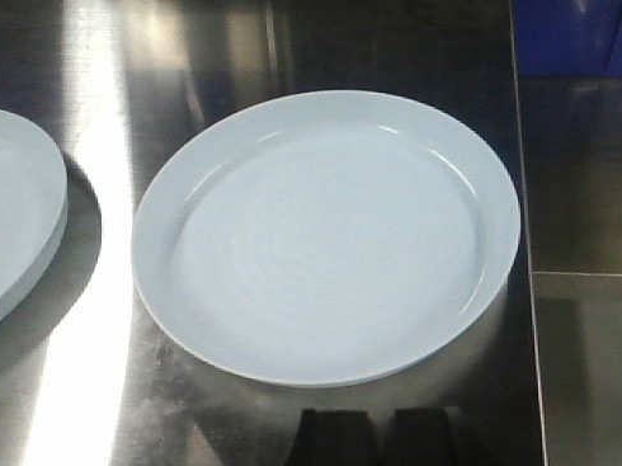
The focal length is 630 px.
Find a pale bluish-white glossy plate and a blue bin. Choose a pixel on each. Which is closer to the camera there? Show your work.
Pale bluish-white glossy plate: at (330, 234), depth ~ 32.4 cm
Blue bin: at (564, 37), depth ~ 104.5 cm
Depths: 32.4 < 104.5
Closer: pale bluish-white glossy plate
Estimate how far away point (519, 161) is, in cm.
35.2
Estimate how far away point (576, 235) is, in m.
0.878
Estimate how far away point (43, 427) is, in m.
0.273
